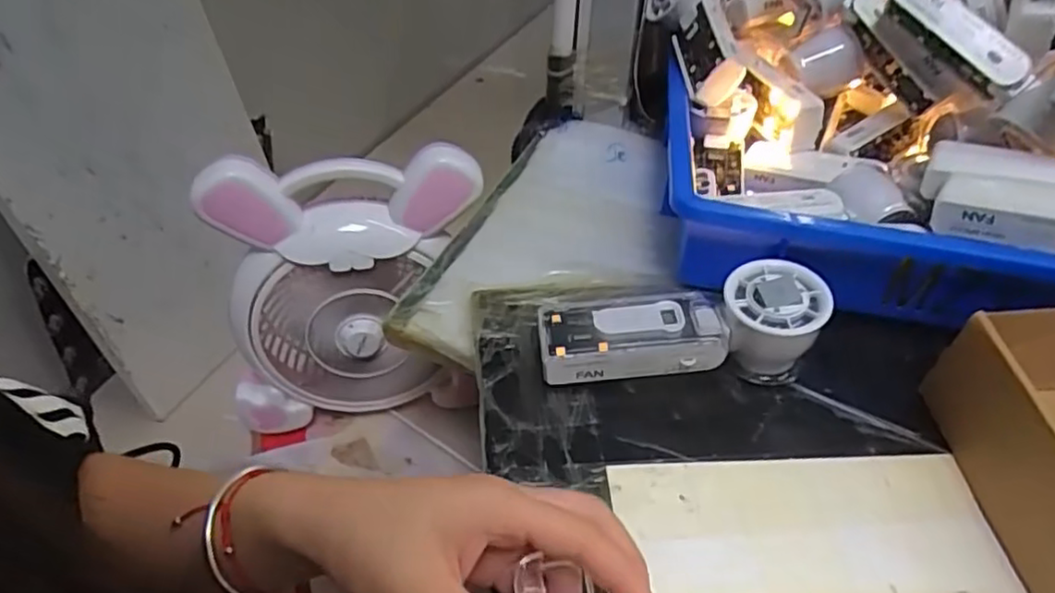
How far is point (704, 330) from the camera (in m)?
0.364
